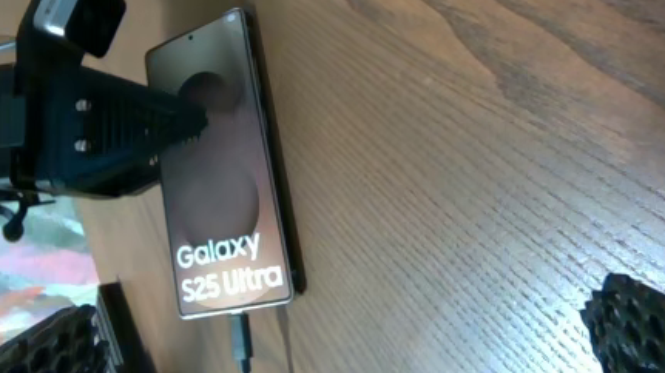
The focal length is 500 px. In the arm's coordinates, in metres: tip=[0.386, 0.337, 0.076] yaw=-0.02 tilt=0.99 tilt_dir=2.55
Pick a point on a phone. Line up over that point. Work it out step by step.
Phone: at (229, 248)
Where the gripper would land: (552, 279)
Error right in the image ≈ -0.174 m
Error up in the image ≈ -0.010 m (as if seen from straight overhead; perspective puts the point's pixel above the landing spot)
Image right, in the arm's axes = (cos(yaw), sin(yaw)) = (cos(-0.02), sin(-0.02)) = (1.000, -0.020)
Image up, in the arm's axes = (-sin(yaw), cos(yaw)) = (0.020, 1.000)
Move = error right * image right + error up * image up = -0.174 * (1.000, -0.020) + (-0.010) * (0.020, 1.000) = (-0.174, -0.007) m
Target = tip + move = (0.386, 0.337) + (-0.174, -0.007) = (0.212, 0.330) m
Distance to move = sqrt((-0.174)^2 + (-0.007)^2) = 0.174 m
Already lined up (within 0.02 m)? 0.174 >= 0.02, so no
